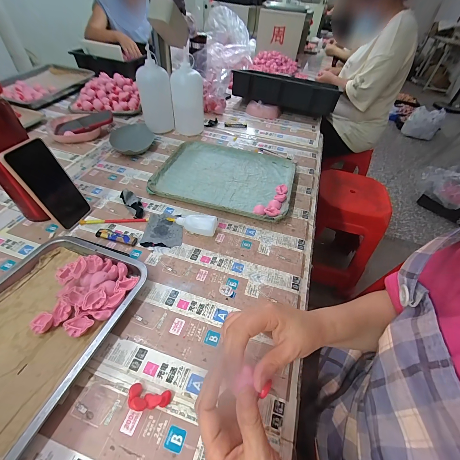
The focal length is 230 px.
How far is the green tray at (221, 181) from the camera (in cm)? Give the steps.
Endpoints: (149, 177), (288, 208)
True size ~ 37.6 cm
Apparent size = sqrt((288 - 149)**2 + (208 - 177)**2) = 142 px
Depth = focal length * true size / apparent size = 230 * 37.6 / 142 = 60.9 cm
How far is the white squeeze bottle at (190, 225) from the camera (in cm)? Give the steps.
Endpoints: (166, 218), (216, 227)
True size ~ 10.5 cm
Apparent size = sqrt((216 - 166)**2 + (227 - 218)**2) = 51 px
Depth = focal length * true size / apparent size = 230 * 10.5 / 51 = 47.4 cm
